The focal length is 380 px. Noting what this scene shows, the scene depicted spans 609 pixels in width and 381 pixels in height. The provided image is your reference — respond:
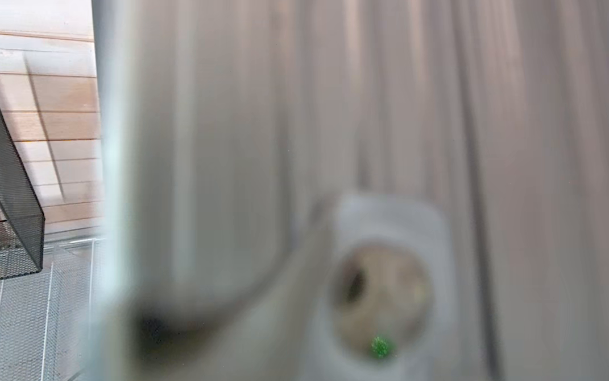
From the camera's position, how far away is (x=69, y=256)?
84.3 cm

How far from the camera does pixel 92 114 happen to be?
2.254 feet

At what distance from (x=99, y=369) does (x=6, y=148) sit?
69.5 centimetres

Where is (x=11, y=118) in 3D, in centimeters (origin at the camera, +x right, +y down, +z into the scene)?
(-44.8, -10.9, 65.8)

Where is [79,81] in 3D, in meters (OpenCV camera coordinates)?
(-0.337, -0.159, 0.627)

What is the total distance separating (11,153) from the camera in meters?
0.636

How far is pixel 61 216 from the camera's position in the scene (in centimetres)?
86.9

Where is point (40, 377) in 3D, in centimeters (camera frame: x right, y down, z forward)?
(-43.2, 28.6, 74.3)

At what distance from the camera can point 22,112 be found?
2.146 feet

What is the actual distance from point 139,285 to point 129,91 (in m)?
0.025

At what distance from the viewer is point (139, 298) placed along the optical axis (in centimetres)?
5.6

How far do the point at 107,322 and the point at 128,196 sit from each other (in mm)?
15

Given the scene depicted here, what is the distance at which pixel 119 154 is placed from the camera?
0.057m

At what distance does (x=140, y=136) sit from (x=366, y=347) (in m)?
0.042

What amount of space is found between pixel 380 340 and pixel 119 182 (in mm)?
42

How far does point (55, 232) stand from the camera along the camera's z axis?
862mm

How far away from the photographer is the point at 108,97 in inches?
2.23
